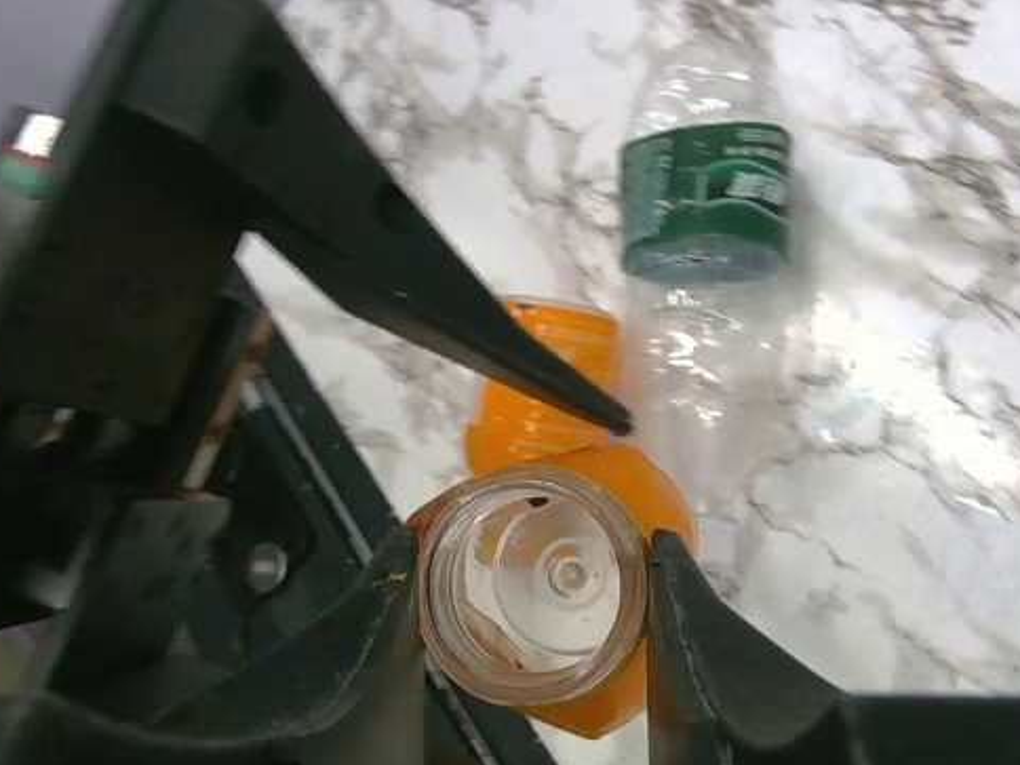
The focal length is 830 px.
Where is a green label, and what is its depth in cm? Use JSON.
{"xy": [717, 178], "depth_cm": 34.0}
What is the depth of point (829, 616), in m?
0.333
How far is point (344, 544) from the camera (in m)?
0.465
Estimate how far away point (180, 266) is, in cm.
13.2
